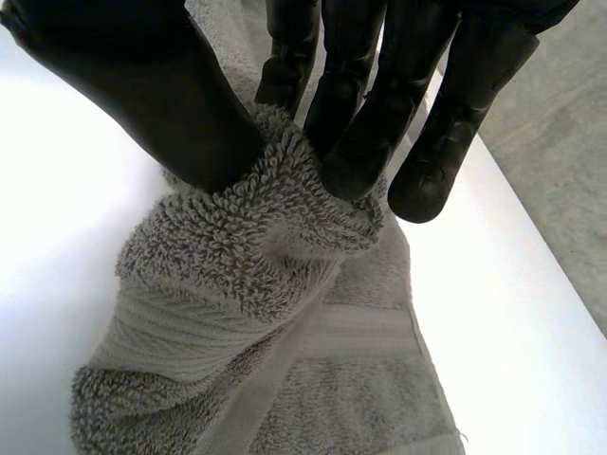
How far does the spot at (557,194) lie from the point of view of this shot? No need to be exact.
57 centimeters
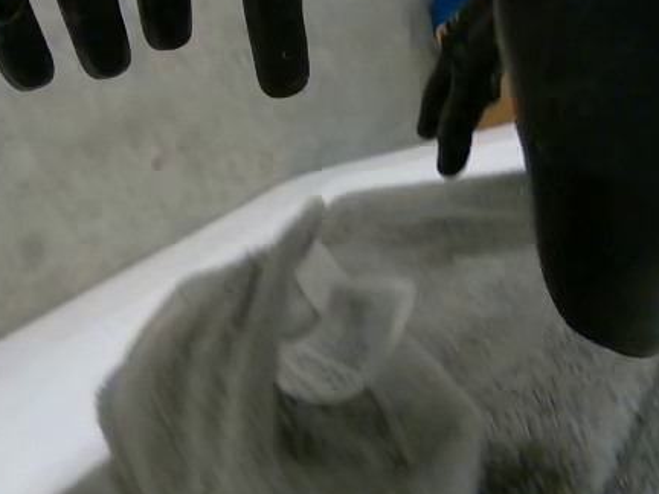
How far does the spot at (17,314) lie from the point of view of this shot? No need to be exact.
61 centimeters
